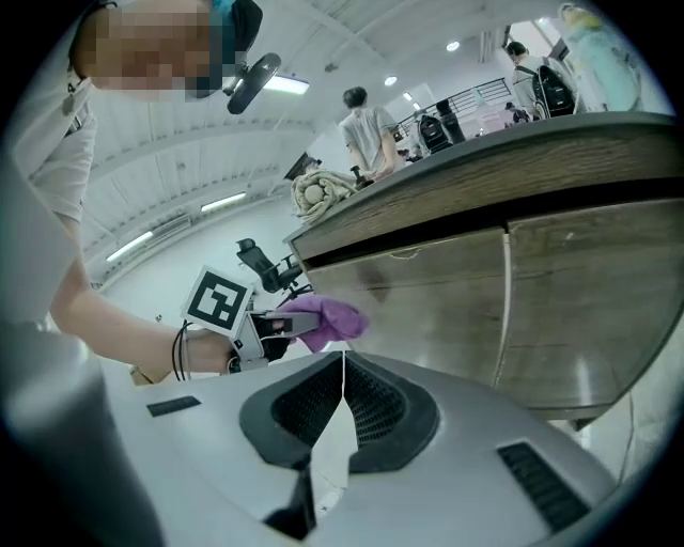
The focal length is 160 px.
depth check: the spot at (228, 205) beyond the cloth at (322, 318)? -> Yes.
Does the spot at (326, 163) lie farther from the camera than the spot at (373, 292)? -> Yes.
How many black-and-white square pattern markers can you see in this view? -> I can see one black-and-white square marker.
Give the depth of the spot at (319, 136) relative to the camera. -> Around 9 ft.
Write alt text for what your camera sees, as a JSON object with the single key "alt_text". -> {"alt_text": "Fisheye view of a person holding a purple cloth with a gripper beside a wooden cabinet, with other people in the background."}
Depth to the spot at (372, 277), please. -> Around 1 ft.
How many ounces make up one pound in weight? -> 16 ounces
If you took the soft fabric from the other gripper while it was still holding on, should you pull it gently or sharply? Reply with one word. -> Gently
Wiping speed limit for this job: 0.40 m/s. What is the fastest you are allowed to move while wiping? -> I may wipe at no more than 0.40 m/s.
